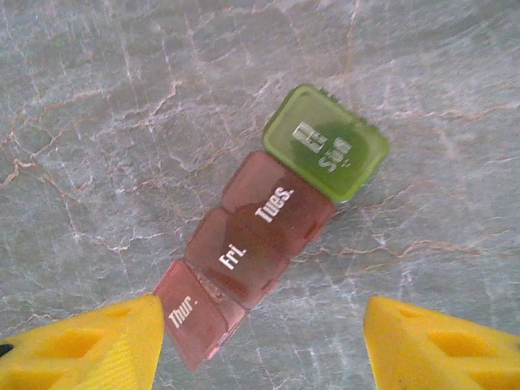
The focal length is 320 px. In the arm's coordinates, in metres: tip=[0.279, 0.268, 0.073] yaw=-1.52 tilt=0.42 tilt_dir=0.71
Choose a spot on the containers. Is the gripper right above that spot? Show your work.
Containers: at (268, 228)
Going straight down, the gripper lands at: (287, 270)
Error right in the image ≈ -0.007 m
Error up in the image ≈ 0.017 m
Image right, in the arm's axes = (cos(yaw), sin(yaw)) = (cos(-1.52), sin(-1.52)) = (0.051, -0.999)
Image up, in the arm's axes = (-sin(yaw), cos(yaw)) = (0.999, 0.051)
Move = error right * image right + error up * image up = -0.007 * (0.051, -0.999) + 0.017 * (0.999, 0.051) = (0.017, 0.008) m
New position = tip + move = (0.279, 0.268) + (0.017, 0.008) = (0.296, 0.276) m
Length of the move = sqrt(0.017^2 + 0.008^2) = 0.019 m
Lined up (within 0.02 m)? 0.019 < 0.02, so yes
